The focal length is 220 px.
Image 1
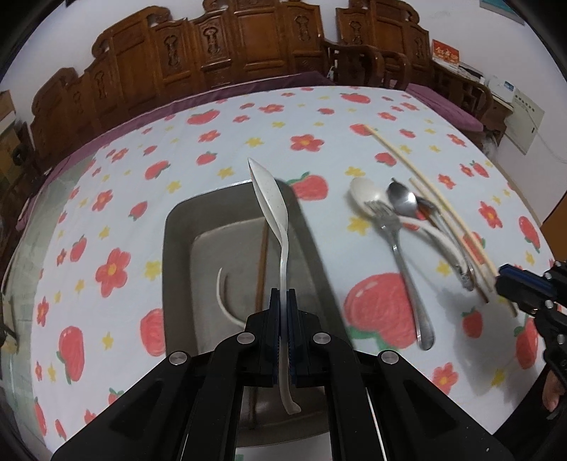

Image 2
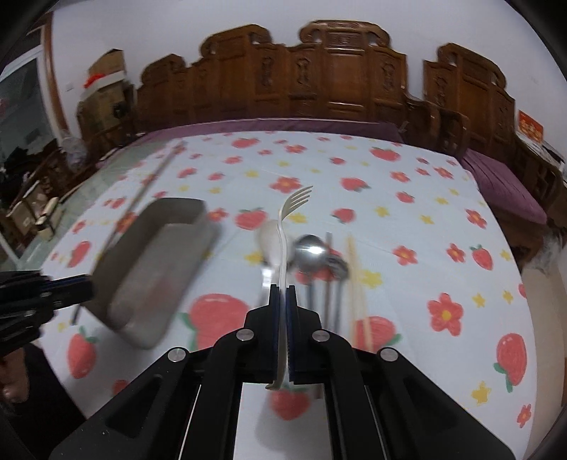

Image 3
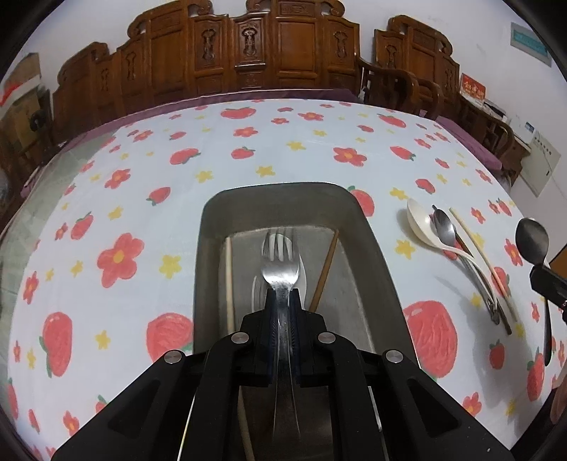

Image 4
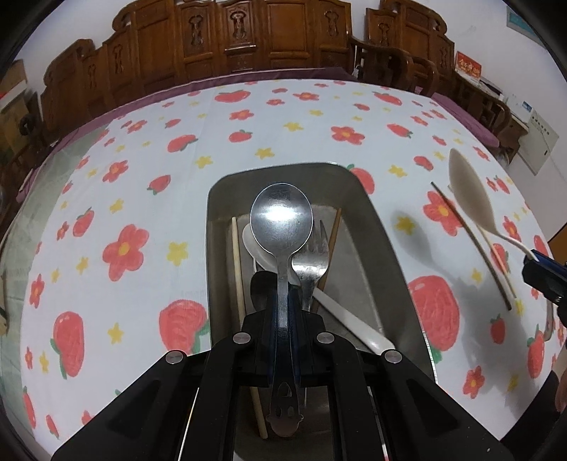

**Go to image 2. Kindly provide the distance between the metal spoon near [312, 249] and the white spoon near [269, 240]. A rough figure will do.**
0.05 m

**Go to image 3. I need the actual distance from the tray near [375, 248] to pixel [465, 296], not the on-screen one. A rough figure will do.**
0.14 m

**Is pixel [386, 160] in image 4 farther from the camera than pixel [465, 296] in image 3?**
yes

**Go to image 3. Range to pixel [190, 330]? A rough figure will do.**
0.15 m

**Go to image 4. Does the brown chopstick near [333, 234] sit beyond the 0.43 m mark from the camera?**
no

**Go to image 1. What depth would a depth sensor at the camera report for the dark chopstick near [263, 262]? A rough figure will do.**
0.21 m

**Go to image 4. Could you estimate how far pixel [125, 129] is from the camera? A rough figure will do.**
0.36 m

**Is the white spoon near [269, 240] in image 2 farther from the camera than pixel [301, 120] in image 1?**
no

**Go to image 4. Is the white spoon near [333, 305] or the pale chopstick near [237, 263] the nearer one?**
the white spoon

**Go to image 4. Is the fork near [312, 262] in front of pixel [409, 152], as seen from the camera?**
yes

